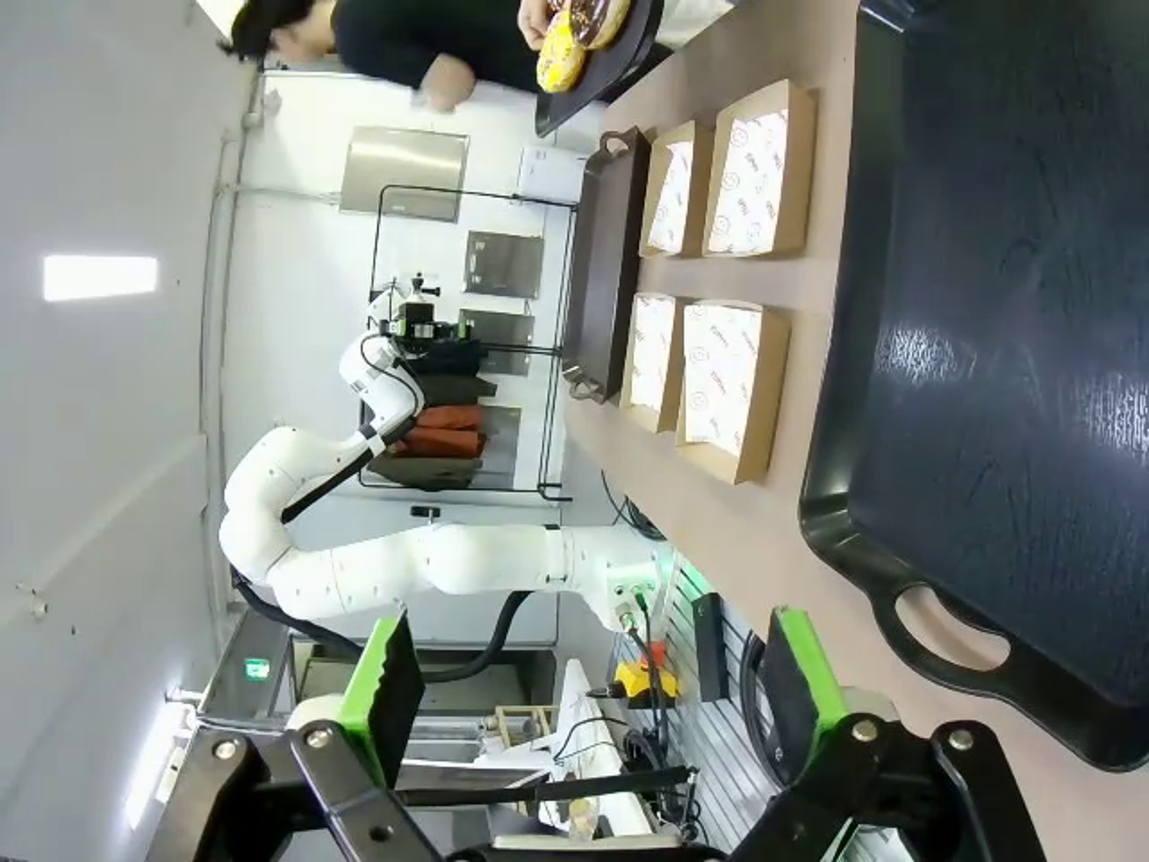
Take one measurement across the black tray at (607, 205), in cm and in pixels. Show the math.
Physical size ≈ 41.2 cm
Edges: (592, 397), (617, 134)
Size in pixels = sqrt((617 - 592)^2 + (397 - 134)^2) = 264 px
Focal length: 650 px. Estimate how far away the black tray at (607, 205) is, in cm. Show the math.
Distance = focal length * physical size / size in pixels = 650 * 41.2 / 264 = 101.4 cm
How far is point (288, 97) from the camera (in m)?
3.735
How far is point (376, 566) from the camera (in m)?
0.981
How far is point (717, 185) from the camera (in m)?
0.582
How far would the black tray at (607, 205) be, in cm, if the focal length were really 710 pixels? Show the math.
Distance = focal length * physical size / size in pixels = 710 * 41.2 / 264 = 110.8 cm
